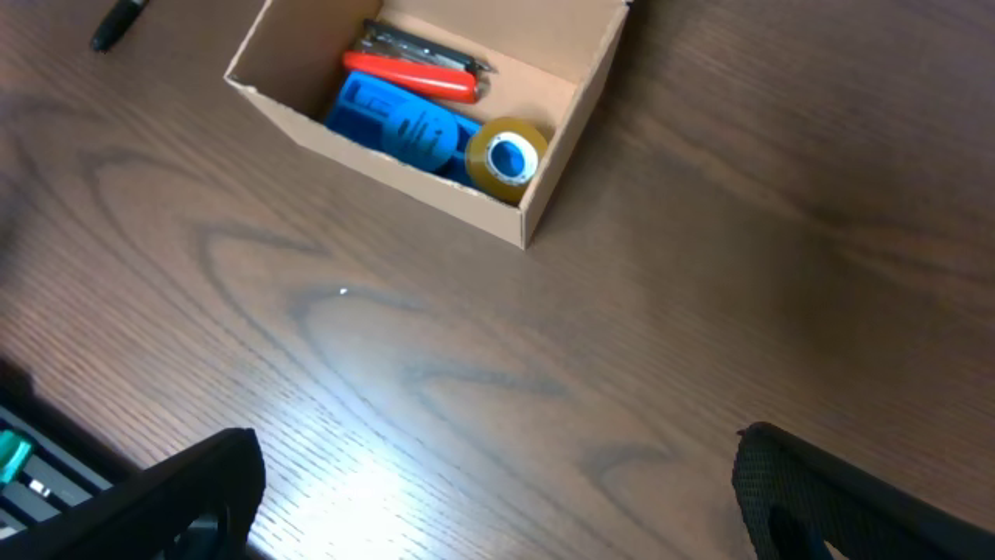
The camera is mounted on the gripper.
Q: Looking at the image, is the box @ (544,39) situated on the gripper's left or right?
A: From what I can see, right.
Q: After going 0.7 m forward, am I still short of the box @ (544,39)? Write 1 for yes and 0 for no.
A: 0
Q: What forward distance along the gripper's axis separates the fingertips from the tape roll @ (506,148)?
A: Roughly 27.1 cm ahead of the tips.
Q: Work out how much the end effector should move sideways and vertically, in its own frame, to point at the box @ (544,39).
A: Shift 3.3 cm right and 7.7 cm up.
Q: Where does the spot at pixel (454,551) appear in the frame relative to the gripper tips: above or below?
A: In the frame, the spot at pixel (454,551) is below the gripper tips.
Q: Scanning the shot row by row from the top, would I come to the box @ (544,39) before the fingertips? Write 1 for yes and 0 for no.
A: 1.
